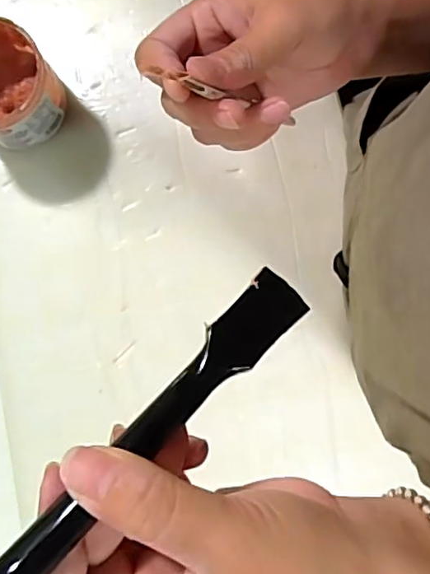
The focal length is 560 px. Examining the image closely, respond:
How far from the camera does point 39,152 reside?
48.1cm

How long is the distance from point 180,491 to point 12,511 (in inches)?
13.39

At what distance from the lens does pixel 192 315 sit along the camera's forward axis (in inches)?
18.93

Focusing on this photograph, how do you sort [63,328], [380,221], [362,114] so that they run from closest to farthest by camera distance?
[380,221] → [362,114] → [63,328]

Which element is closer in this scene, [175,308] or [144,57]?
[144,57]

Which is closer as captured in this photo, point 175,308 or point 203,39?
point 203,39

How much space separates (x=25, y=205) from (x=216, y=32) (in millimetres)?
286

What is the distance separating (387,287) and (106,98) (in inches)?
12.92

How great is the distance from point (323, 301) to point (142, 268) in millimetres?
153

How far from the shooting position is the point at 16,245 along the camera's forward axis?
18.80 inches

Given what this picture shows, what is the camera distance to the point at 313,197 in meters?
0.476

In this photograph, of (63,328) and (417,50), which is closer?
(417,50)

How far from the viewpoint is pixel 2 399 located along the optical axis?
1.549 ft

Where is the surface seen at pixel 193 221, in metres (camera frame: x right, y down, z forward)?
(-0.019, -0.058, 0.479)

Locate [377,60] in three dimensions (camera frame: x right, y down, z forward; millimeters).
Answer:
(87, -121, 283)

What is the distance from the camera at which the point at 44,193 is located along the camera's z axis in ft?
1.569

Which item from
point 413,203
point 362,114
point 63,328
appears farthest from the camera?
point 63,328

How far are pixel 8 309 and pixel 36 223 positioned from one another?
0.243 feet

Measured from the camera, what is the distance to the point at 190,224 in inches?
18.86

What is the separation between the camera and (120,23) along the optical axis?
48.1cm

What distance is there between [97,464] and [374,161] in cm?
19.4

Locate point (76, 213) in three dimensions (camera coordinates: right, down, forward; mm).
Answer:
(-118, -64, 477)

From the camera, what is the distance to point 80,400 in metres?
0.475
